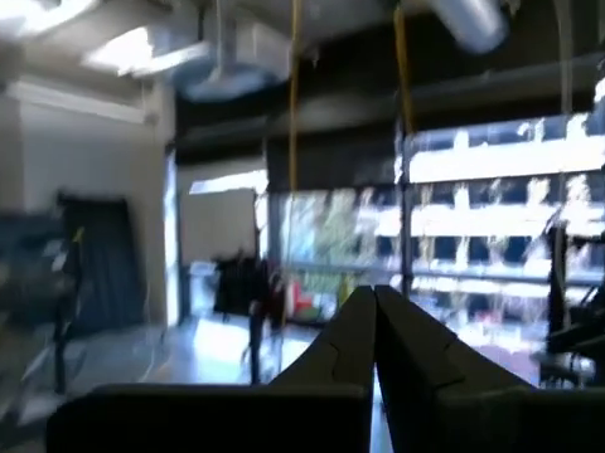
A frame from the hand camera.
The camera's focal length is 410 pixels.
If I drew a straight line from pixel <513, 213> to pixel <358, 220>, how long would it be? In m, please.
1.20m
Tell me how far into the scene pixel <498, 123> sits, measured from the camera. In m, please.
2.80m
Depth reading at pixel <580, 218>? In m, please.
2.39m
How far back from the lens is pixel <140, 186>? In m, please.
4.30m
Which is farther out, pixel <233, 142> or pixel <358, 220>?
Pixel <233, 142>
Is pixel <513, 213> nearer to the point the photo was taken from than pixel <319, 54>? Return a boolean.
True
